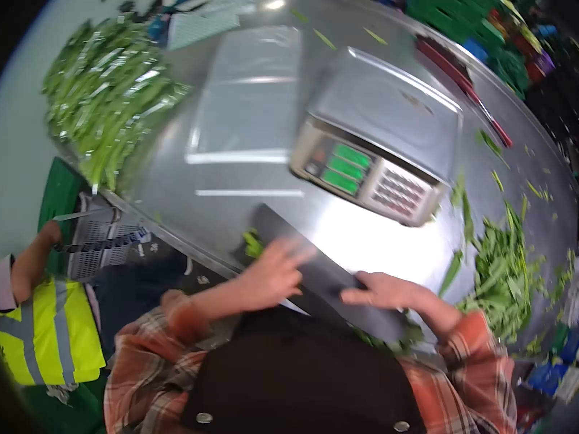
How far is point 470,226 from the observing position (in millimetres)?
447

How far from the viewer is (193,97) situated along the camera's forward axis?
51.7 cm

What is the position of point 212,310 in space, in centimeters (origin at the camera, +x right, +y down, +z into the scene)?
(-11.6, 13.6, 29.6)

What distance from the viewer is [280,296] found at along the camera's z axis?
34.8 cm

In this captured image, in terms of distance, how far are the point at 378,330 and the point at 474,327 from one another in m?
0.167

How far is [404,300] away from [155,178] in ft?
2.014

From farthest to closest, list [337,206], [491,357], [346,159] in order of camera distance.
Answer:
1. [337,206]
2. [346,159]
3. [491,357]

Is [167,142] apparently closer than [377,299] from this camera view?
No

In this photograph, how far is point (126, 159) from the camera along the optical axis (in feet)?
1.655

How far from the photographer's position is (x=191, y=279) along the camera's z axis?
1.180m

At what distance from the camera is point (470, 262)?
45.2 centimetres

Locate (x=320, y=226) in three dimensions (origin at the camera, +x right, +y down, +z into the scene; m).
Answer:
(0.069, 0.022, 0.495)

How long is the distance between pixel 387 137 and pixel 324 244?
27.2 cm

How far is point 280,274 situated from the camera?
33.0 cm

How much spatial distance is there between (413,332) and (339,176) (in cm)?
34.6

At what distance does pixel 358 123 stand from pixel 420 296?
13.28 inches

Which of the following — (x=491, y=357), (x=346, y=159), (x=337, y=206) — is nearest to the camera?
(x=491, y=357)

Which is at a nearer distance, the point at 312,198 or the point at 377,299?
the point at 377,299

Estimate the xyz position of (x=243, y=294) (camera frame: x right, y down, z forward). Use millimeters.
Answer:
(-73, 120, 328)

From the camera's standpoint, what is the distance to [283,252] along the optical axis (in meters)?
0.366

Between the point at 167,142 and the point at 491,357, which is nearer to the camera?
the point at 491,357

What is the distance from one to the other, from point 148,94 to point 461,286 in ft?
3.331

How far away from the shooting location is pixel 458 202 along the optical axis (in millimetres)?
469
